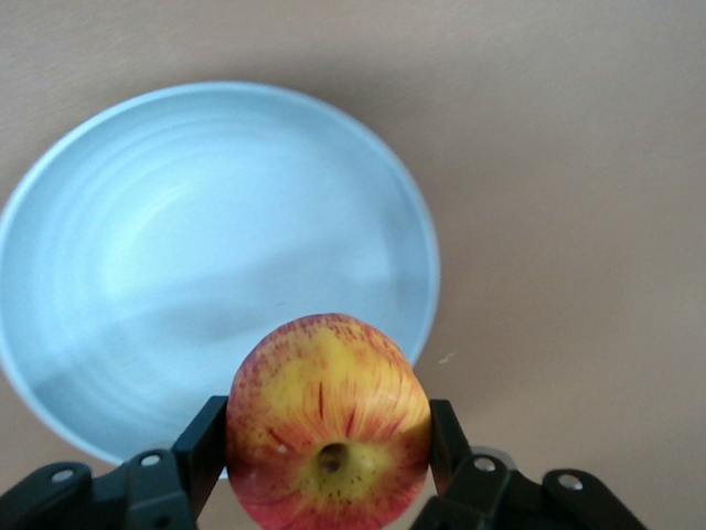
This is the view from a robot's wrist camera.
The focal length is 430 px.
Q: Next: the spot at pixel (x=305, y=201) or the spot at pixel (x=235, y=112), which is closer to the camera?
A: spot at pixel (x=235, y=112)
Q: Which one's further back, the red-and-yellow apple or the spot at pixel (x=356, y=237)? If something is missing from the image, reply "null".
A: spot at pixel (x=356, y=237)
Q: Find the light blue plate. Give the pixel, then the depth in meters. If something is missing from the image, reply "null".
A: (x=166, y=254), 0.205 m
